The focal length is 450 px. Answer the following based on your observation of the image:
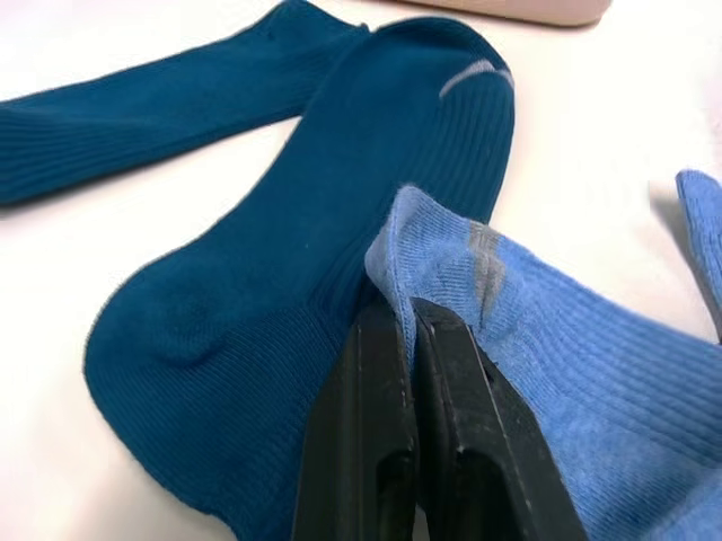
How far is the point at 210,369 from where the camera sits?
100mm

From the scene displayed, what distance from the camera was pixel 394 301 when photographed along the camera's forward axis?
0.080m

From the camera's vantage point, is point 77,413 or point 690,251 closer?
point 77,413

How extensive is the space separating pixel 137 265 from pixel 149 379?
0.143ft

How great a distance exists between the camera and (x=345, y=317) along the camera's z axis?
4.15 inches

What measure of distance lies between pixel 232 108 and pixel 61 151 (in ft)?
0.213

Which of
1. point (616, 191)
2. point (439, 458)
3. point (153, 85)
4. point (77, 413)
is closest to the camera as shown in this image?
point (439, 458)

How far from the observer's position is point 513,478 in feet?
0.177

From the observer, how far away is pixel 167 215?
14.8cm

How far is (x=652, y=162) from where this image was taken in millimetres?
165

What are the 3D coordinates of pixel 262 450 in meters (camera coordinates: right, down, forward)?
(-0.019, 0.035, 0.087)

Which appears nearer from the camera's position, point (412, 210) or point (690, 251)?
point (412, 210)

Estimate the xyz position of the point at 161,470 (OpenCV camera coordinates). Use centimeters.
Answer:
(-3.9, 4.0, 8.9)

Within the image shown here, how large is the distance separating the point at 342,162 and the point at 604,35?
18.8cm

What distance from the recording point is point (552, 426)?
0.310 feet

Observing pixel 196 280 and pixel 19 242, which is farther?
pixel 19 242

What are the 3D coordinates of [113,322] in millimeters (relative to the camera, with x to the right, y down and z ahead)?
(-60, 13, 109)

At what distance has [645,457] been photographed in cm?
9.0

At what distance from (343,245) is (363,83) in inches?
3.47

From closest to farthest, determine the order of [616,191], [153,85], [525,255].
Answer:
[525,255], [616,191], [153,85]

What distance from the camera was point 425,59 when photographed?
0.183 meters

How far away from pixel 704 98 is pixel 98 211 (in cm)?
25.3

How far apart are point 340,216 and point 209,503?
0.266 ft
